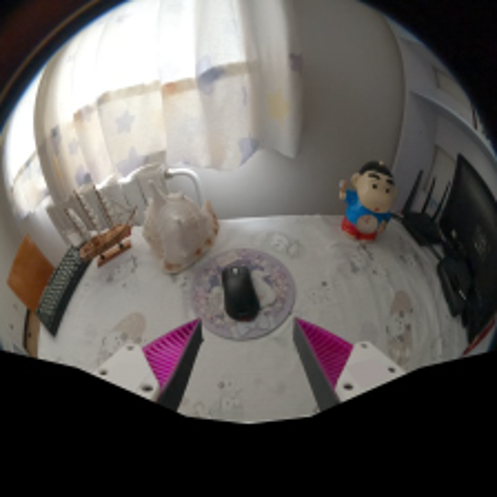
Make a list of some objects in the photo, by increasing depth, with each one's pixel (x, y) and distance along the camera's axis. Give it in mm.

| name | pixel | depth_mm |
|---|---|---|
| black computer mouse | [240, 298] | 361 |
| cartoon boy figurine | [373, 194] | 372 |
| white ceramic teapot | [180, 231] | 387 |
| round purple placemat | [276, 287] | 412 |
| wooden model sailboat | [107, 242] | 420 |

